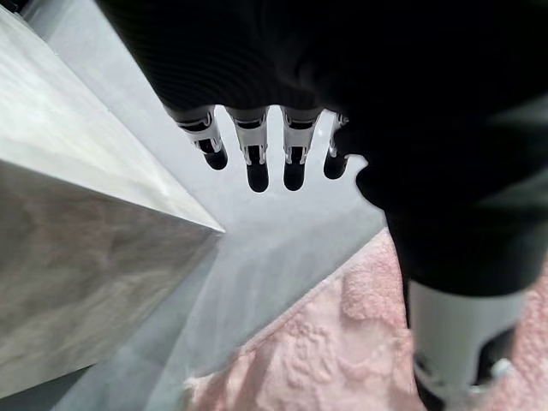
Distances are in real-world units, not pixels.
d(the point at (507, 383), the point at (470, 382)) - 15.4 centimetres.
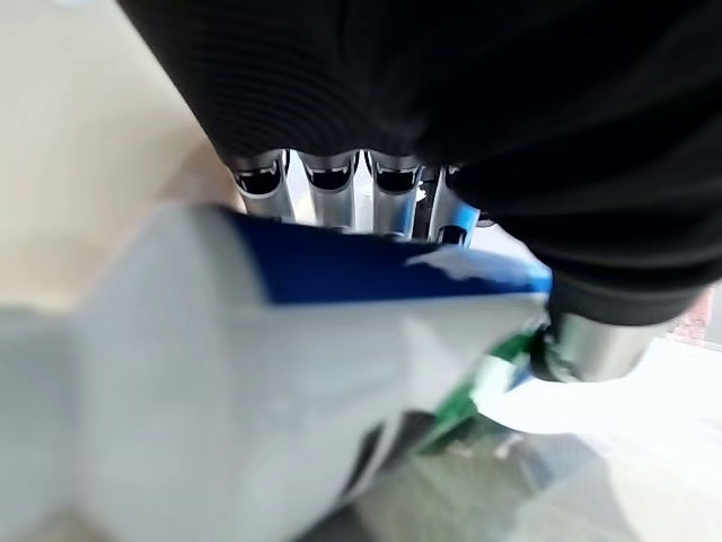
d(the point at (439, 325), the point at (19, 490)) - 8.8 centimetres.
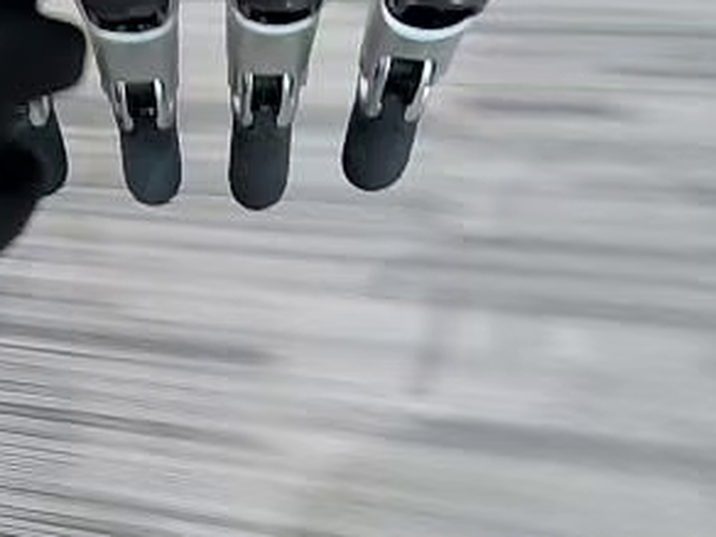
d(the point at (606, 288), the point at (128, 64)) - 55.6 centimetres.
